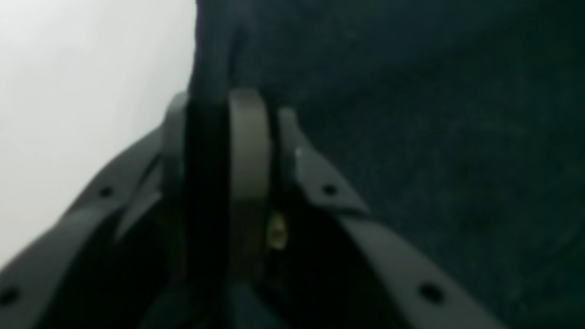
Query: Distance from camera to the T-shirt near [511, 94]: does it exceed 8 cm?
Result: yes
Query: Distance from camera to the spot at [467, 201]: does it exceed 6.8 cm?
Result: yes
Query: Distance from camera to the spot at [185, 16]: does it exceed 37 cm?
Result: no
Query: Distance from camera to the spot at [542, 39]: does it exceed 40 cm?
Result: no
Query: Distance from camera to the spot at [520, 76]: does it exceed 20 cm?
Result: no
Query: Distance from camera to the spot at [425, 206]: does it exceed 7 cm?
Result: yes
